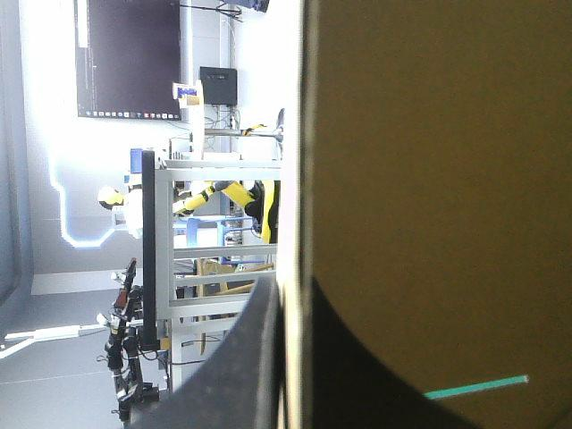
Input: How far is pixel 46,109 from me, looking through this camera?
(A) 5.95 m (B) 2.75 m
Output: (A) 5.95 m
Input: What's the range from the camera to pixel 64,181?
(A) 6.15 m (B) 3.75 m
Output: (A) 6.15 m
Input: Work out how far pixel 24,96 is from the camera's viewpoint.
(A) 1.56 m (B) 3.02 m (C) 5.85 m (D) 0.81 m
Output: (C) 5.85 m
